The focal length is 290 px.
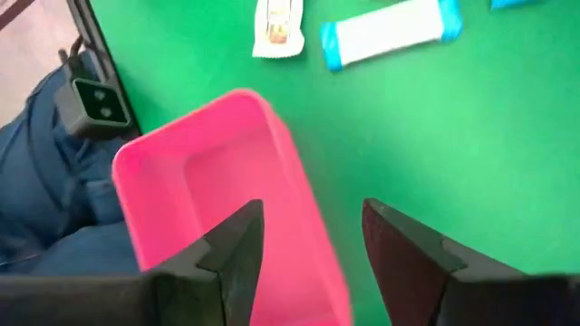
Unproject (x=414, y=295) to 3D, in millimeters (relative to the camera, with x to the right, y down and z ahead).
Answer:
(32, 34, 74)

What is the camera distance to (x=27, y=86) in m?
1.518

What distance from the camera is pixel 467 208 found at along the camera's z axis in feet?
0.687

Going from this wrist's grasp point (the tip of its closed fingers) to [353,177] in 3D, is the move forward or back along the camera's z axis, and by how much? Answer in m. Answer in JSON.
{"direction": "forward", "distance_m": 0.123}

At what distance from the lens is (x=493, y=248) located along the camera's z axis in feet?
0.673

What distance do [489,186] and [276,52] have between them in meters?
0.186

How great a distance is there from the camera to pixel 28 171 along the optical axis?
396mm

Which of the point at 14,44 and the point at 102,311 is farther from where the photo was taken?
the point at 14,44

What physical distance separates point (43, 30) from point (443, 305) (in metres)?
2.035

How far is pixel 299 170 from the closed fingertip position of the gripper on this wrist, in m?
0.116

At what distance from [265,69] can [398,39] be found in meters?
0.107

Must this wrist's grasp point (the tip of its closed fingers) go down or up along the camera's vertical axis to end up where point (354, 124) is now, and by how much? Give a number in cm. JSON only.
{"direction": "up", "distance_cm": 4.8}

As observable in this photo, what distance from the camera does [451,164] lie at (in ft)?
0.695

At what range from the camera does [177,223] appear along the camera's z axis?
0.831ft

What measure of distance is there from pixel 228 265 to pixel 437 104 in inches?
8.10

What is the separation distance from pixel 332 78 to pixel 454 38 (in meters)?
0.091

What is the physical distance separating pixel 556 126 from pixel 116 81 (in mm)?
372

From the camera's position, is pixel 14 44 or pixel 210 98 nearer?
pixel 210 98

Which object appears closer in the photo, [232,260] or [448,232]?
[232,260]

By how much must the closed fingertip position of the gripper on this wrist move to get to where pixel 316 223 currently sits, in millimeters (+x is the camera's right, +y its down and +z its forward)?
(10, 25, 100)

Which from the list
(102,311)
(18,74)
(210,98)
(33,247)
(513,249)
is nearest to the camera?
(102,311)

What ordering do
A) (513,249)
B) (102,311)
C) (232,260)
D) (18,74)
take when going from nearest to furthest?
(102,311)
(232,260)
(513,249)
(18,74)

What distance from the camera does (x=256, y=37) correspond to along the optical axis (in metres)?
0.239

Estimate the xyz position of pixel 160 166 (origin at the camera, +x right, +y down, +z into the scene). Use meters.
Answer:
(-0.107, 0.003, 0.247)

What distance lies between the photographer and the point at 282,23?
0.230 m

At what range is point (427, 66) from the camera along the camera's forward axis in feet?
0.707

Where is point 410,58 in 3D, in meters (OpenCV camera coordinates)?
(0.092, -0.078, 0.219)
